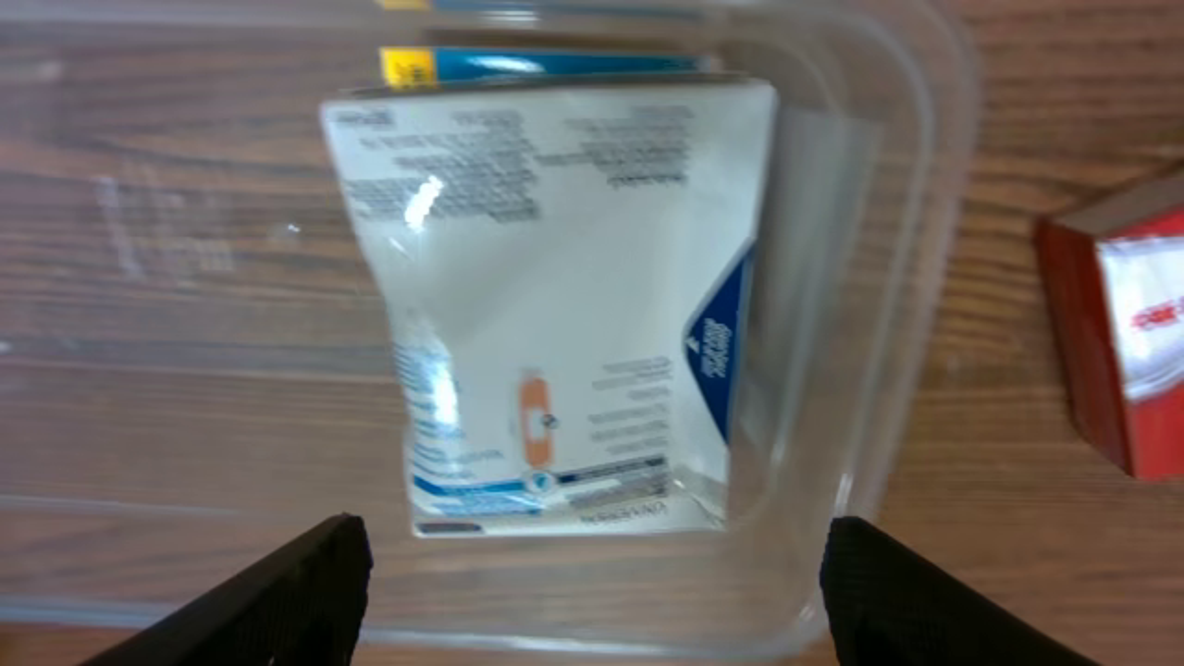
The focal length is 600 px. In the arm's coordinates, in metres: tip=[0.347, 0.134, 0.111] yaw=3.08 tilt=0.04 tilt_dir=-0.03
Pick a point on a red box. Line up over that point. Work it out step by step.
Red box: pixel (1107, 246)
Spot straight below the gripper: (595, 402)
Gap right in the picture ≈ 0.139 m
Gap up in the picture ≈ 0.025 m
Picture right, in the arm's axes = (cos(yaw), sin(yaw)) = (cos(3.08), sin(3.08)) = (-0.998, 0.062)
Picture up, in the arm's axes = (-sin(yaw), cos(yaw)) = (-0.062, -0.998)
Move = gap right × picture right + gap up × picture up = 0.139 × (-0.998, 0.062) + 0.025 × (-0.062, -0.998) = (-0.140, -0.016) m
Goal = tip + move = (0.347, 0.134) + (-0.140, -0.016) = (0.207, 0.118) m
Distance to move = √((-0.140)² + (-0.016)²) = 0.141 m
Lined up before moving (within 0.02 m)? 0.141 ≥ 0.02, so no
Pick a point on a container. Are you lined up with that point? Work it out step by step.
Container: pixel (204, 413)
Spot straight below the gripper: (595, 402)
Gap right in the picture ≈ -0.153 m
Gap up in the picture ≈ -0.056 m
Picture right, in the arm's axes = (cos(yaw), sin(yaw)) = (cos(3.08), sin(3.08)) = (-0.998, 0.062)
Picture up, in the arm's axes = (-sin(yaw), cos(yaw)) = (-0.062, -0.998)
Move = gap right × picture right + gap up × picture up = -0.153 × (-0.998, 0.062) + (-0.056) × (-0.062, -0.998) = (0.156, 0.046) m
Goal = tip + move = (0.347, 0.134) + (0.156, 0.046) = (0.503, 0.180) m
Distance to move = √(0.156² + 0.046²) = 0.163 m
Lined up (within 0.02 m)? 0.163 ≥ 0.02, so no
